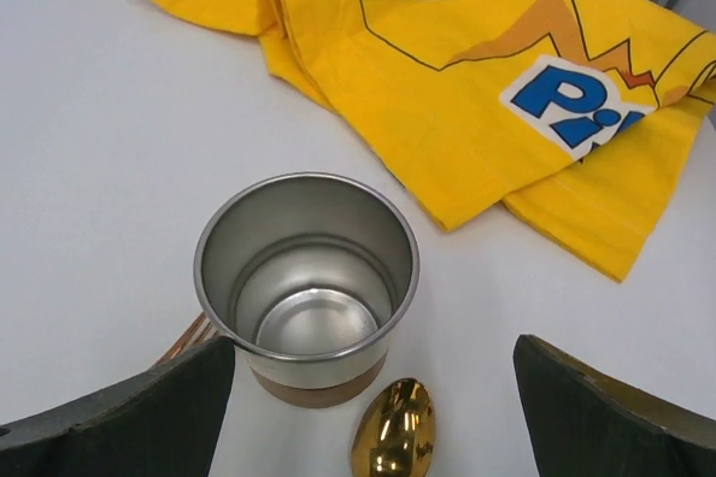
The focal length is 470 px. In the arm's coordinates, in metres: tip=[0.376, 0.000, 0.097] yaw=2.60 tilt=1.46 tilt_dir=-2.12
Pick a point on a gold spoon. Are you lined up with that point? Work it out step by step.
Gold spoon: pixel (392, 448)
Going straight down, the gripper lands at: (373, 348)
Error right in the image ≈ 0.010 m
Error up in the image ≈ -0.017 m
Image right, in the arm's axes = (cos(yaw), sin(yaw)) = (cos(2.60), sin(2.60)) = (-0.857, 0.516)
Image up, in the arm's axes = (-sin(yaw), cos(yaw)) = (-0.516, -0.857)
Move = error right × image right + error up × image up = 0.010 × (-0.857, 0.516) + (-0.017) × (-0.516, -0.857) = (0.000, 0.020) m
New position = tip + move = (0.376, 0.000) + (0.000, 0.020) = (0.376, 0.020) m
Length of the move = √(0.000² + 0.020²) = 0.02000 m
Lined up (within 0.02 m)? 0.02000 ≥ 0.02, so no
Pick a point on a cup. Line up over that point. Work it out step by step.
Cup: pixel (309, 264)
Going straight down, the gripper lands at: (373, 348)
Error right in the image ≈ -0.029 m
Error up in the image ≈ 0.066 m
Image right, in the arm's axes = (cos(yaw), sin(yaw)) = (cos(2.60), sin(2.60)) = (-0.857, 0.516)
Image up, in the arm's axes = (-sin(yaw), cos(yaw)) = (-0.516, -0.857)
Move = error right × image right + error up × image up = -0.029 × (-0.857, 0.516) + 0.066 × (-0.516, -0.857) = (-0.009, -0.072) m
New position = tip + move = (0.376, 0.000) + (-0.009, -0.072) = (0.367, -0.072) m
Length of the move = √((-0.009)² + (-0.072)²) = 0.073 m
Lined up to begin with (within 0.02 m)? 0.073 ≥ 0.02, so no
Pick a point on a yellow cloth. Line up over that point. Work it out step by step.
Yellow cloth: pixel (483, 93)
Going straight down, the gripper lands at: (373, 348)
Error right in the image ≈ 0.072 m
Error up in the image ≈ 0.210 m
Image right, in the arm's axes = (cos(yaw), sin(yaw)) = (cos(2.60), sin(2.60)) = (-0.857, 0.516)
Image up, in the arm's axes = (-sin(yaw), cos(yaw)) = (-0.516, -0.857)
Move = error right × image right + error up × image up = 0.072 × (-0.857, 0.516) + 0.210 × (-0.516, -0.857) = (-0.170, -0.143) m
New position = tip + move = (0.376, 0.000) + (-0.170, -0.143) = (0.206, -0.143) m
Length of the move = √((-0.170)² + (-0.143)²) = 0.222 m
Lined up to begin with (within 0.02 m)? 0.222 ≥ 0.02, so no
